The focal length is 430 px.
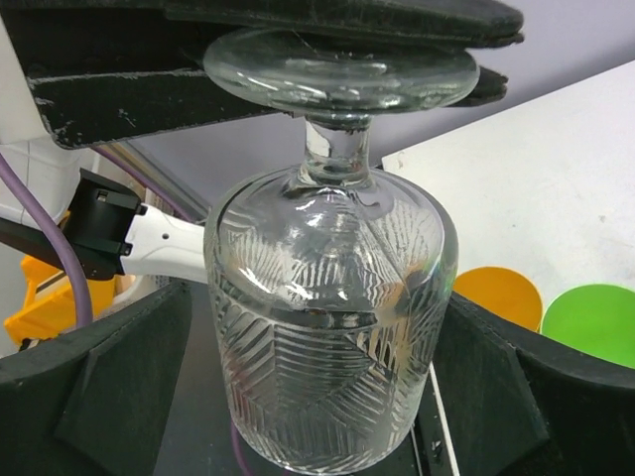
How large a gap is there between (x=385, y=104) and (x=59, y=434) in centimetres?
8.6

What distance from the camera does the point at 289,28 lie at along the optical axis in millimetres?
97

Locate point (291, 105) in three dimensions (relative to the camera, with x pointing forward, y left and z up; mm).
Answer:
(90, 5, 28)

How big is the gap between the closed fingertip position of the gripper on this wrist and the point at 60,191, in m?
0.296

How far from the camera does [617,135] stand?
557mm

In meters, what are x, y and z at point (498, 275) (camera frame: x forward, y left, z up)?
(0.371, -0.156, -0.032)

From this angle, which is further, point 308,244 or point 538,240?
point 538,240

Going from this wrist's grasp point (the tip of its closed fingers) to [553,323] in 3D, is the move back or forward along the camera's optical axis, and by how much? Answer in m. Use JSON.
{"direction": "forward", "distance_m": 0.191}

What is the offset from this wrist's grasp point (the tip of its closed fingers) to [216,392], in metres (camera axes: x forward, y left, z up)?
(0.475, 0.143, -0.206)

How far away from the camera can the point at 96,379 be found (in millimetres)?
85

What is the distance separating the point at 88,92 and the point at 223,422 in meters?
0.566

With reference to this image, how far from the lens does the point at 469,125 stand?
2.207 ft

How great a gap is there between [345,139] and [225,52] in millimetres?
36

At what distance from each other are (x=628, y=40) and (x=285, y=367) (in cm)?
73.6

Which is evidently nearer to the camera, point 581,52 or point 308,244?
point 308,244

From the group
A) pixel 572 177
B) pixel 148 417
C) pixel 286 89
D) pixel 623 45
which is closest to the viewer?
pixel 286 89

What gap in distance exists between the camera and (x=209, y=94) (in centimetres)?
11.8

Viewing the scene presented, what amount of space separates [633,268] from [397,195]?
0.495 metres

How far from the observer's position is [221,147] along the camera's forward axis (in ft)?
2.277

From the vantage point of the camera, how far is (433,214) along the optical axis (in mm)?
105

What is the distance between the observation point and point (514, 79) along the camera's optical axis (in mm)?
638

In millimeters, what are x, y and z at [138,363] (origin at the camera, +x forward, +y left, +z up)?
(104, 44, -31)

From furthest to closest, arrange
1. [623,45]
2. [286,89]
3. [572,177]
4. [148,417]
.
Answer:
1. [623,45]
2. [572,177]
3. [148,417]
4. [286,89]

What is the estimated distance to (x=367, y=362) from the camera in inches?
3.77

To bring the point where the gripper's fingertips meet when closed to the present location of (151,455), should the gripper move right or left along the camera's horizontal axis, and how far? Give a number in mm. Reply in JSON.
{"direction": "left", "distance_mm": 41}

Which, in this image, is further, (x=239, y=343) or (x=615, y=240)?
(x=615, y=240)

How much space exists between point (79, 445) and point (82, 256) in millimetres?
375
